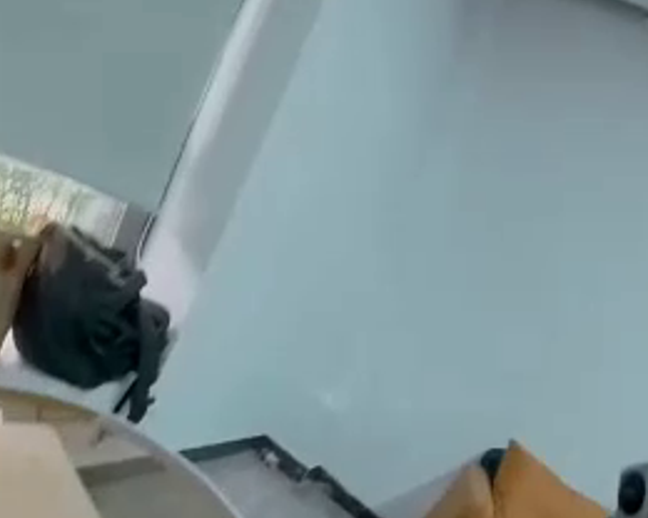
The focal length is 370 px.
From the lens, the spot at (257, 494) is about 1259 millimetres away.
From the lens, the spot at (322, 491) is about 1567 millimetres away.
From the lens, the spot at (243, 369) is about 1260 millimetres away.
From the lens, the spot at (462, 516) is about 941 millimetres away.
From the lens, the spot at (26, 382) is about 544 millimetres away.
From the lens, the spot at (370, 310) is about 1783 millimetres away.
